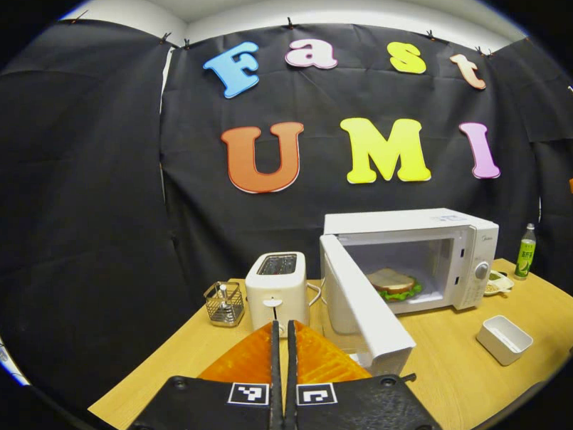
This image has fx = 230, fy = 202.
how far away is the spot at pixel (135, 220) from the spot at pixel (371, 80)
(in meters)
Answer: Looks like 1.074m.
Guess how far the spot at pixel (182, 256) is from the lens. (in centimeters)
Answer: I'd estimate 80.8cm.
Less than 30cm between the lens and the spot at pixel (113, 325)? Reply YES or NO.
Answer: NO
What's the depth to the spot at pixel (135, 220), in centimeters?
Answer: Its depth is about 64.8cm.
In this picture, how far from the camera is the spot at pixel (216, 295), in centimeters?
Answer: The spot at pixel (216, 295) sits about 46.3cm away.
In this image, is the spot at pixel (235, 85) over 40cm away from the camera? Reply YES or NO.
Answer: YES
